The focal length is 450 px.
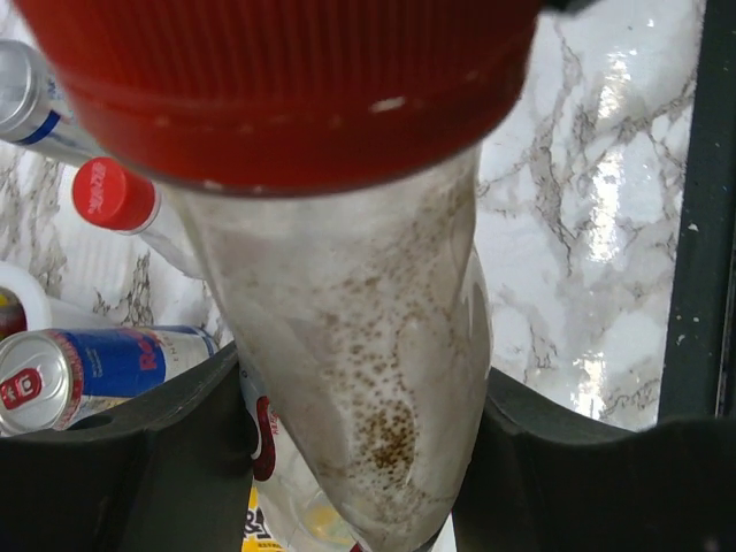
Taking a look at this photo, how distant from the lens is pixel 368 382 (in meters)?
0.067

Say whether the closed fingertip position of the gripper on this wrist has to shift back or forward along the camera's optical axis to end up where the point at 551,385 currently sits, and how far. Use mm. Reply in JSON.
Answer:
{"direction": "forward", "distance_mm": 139}

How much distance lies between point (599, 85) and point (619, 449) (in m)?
0.317

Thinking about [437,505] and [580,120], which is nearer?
[437,505]

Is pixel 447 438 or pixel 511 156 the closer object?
pixel 447 438

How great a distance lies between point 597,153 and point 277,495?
0.285 m

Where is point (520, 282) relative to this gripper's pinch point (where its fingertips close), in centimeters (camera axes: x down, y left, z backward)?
(-1.8, -10.5, -14.7)

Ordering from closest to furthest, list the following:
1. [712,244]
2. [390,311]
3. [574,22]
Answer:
[390,311], [712,244], [574,22]

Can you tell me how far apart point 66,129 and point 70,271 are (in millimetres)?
169

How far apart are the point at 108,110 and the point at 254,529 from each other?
31.6 centimetres

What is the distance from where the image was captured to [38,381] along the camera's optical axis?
0.215 m

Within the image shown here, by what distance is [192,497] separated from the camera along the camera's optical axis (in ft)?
0.273

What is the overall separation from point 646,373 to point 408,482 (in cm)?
26.0

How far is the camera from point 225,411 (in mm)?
101

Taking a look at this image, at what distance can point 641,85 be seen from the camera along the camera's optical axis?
0.289 m

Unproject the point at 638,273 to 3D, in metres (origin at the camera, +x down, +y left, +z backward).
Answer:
(-0.005, -0.169, -0.281)

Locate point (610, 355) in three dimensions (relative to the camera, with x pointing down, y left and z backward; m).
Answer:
(0.047, -0.150, -0.282)

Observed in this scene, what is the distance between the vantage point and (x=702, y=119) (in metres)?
0.283

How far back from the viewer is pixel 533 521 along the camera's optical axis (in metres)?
0.062

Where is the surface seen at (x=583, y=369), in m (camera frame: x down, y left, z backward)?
(0.056, -0.135, -0.284)

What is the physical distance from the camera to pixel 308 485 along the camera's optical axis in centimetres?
10.0

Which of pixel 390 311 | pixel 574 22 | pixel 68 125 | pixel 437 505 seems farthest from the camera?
pixel 574 22

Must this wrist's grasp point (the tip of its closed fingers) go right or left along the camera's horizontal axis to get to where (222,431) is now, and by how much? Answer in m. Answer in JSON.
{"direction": "left", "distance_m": 0.026}

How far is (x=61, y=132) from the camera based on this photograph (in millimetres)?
250

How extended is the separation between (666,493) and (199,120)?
0.178 ft

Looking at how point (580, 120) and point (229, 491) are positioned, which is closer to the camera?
point (229, 491)

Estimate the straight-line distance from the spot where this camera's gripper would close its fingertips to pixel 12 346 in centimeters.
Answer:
18.7
